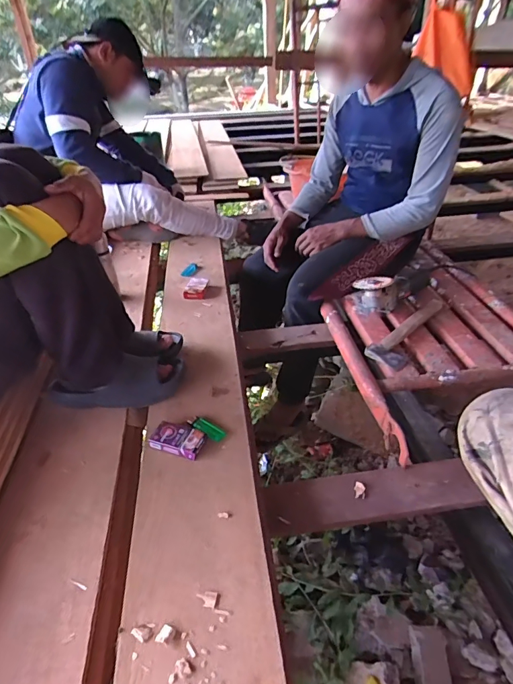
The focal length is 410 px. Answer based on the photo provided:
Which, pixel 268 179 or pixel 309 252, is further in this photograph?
pixel 268 179

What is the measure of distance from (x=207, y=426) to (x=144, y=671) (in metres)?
0.369

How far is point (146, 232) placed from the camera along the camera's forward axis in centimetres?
152.9

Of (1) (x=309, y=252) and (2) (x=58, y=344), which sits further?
(1) (x=309, y=252)

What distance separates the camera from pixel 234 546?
59.4 centimetres

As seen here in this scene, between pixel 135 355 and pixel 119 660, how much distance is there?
1.740ft

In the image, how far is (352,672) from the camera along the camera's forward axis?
1224 mm

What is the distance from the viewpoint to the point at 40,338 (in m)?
0.736

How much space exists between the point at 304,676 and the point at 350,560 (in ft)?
1.250

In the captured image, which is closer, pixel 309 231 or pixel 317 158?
pixel 309 231

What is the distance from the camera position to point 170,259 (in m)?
1.369

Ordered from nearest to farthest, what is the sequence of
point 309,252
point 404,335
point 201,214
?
1. point 404,335
2. point 309,252
3. point 201,214

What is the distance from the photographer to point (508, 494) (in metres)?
0.493

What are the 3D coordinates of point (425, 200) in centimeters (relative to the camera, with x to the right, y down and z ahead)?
(46.3, -38.8, 113.6)

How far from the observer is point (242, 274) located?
146.5cm

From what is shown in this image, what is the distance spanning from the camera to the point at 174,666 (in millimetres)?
481

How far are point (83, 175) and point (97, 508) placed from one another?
0.546m

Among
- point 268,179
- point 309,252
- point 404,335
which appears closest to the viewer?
point 404,335

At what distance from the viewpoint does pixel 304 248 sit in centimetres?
126.7

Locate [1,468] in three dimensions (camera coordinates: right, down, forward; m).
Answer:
(-0.427, 0.212, 0.693)

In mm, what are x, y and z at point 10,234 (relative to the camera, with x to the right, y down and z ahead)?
(-345, -150, 581)

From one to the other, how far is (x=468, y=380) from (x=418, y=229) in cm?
48.1

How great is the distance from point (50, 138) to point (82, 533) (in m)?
1.218
